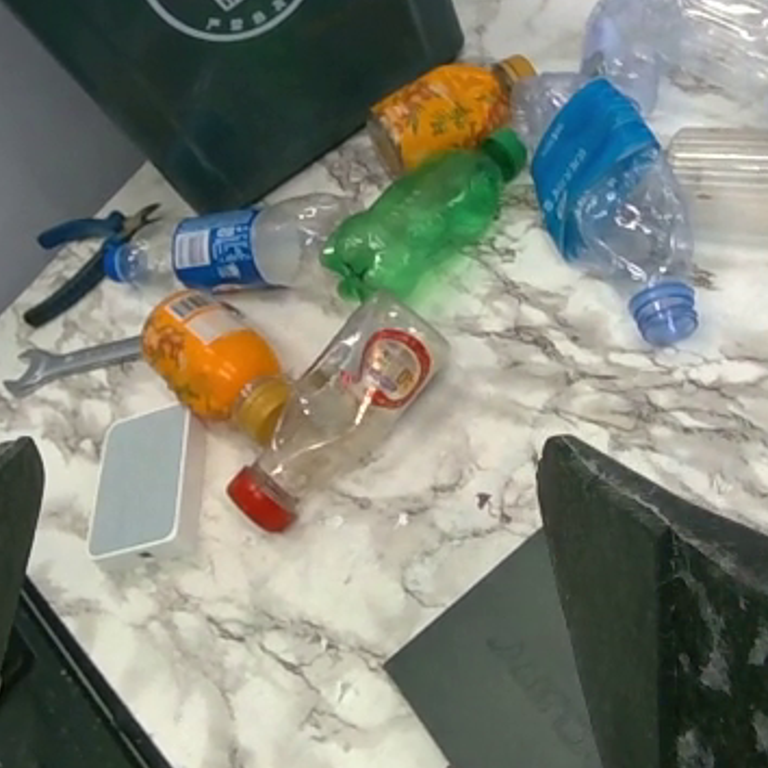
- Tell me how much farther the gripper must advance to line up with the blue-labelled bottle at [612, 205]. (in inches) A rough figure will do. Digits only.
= 11
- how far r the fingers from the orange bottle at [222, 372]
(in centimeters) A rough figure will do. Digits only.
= 38
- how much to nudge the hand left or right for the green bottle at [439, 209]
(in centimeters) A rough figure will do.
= right 8
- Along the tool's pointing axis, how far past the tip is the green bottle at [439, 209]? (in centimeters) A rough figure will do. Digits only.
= 32
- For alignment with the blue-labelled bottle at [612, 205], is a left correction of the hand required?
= nope
